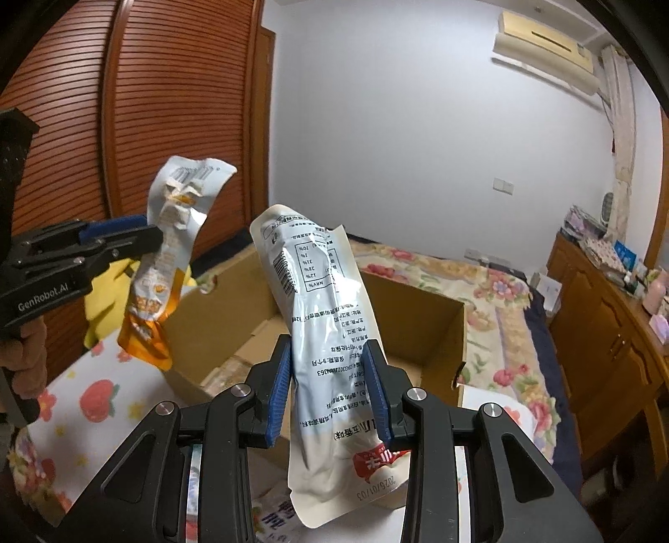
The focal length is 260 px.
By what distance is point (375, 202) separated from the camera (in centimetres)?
195.4

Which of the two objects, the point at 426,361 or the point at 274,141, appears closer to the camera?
the point at 426,361

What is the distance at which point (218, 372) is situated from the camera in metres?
0.316

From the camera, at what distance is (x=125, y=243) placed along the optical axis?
0.126 metres

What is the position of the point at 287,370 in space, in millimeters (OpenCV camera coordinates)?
(-16, 38, 99)

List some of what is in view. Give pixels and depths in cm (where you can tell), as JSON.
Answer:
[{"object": "orange pouch", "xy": [167, 267], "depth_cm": 16.4}, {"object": "slatted wooden wardrobe", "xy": [126, 125]}, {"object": "box", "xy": [414, 318], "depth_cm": 32.6}, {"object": "floral sheet", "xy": [96, 397]}, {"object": "long white snack bag", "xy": [326, 330], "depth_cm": 10.9}]

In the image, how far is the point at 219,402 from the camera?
0.067m

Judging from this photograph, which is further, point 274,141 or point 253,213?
point 274,141

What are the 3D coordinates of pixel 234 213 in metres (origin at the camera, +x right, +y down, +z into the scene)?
(-0.445, -0.302, 1.154)

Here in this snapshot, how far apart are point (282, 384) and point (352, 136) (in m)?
2.021

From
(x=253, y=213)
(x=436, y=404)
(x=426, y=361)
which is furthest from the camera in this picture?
(x=253, y=213)

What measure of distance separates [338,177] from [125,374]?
1977mm

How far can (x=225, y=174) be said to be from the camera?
17.2 cm

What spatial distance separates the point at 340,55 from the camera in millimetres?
1441

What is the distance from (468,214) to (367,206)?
2.641 feet

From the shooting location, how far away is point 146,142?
60.3 centimetres

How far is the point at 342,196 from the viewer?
2.037 meters

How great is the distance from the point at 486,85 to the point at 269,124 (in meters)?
1.791
